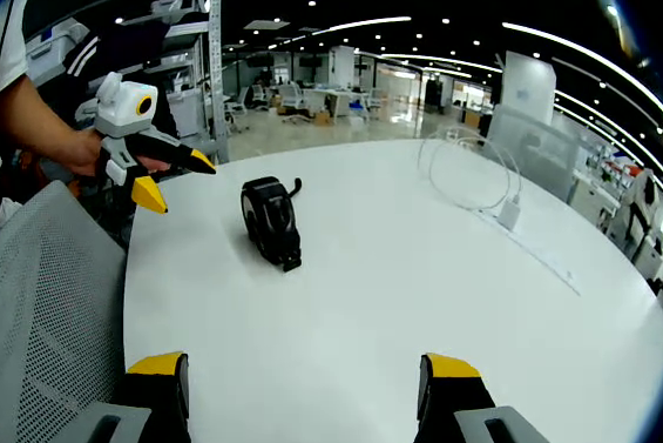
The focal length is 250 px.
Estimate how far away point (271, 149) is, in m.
2.87
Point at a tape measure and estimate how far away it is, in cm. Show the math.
Pixel: (271, 220)
Edge pixels: (271, 176), (271, 263)
Apparent span = 263 - 176 = 87 px
Real span ~ 10.1 cm
Depth = focal length * real span / apparent span = 250 * 10.1 / 87 = 29.0 cm
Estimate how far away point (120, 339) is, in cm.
21.5
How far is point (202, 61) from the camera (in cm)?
117.0
